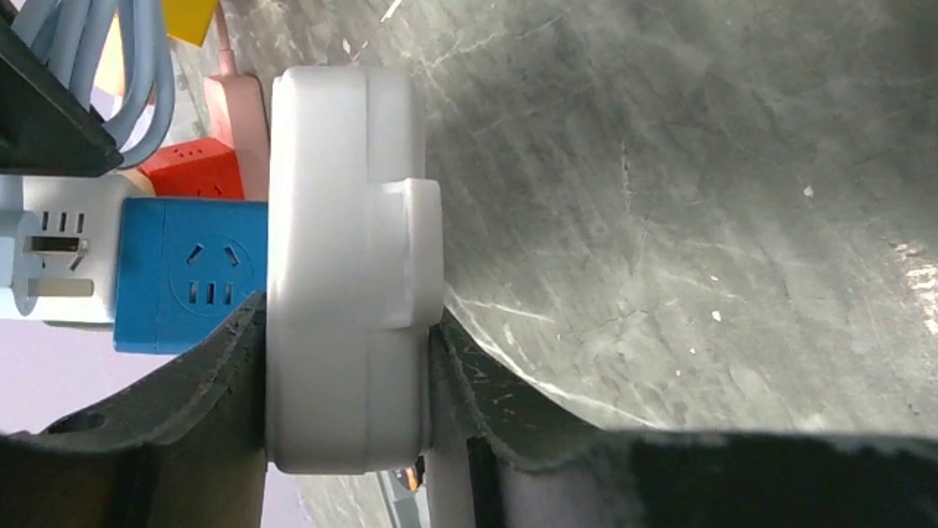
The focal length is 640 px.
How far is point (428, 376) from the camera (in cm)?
11.7
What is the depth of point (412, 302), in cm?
11.2
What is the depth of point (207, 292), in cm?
22.9
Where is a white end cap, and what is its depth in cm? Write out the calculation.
Position in the image: (346, 250)
Endpoints: (355, 68), (355, 474)
Size in pixels = 474 - 68 = 406 px
True size ≈ 7.6 cm
Depth = focal length * true size / size in pixels = 640 * 7.6 / 406 = 12.0 cm
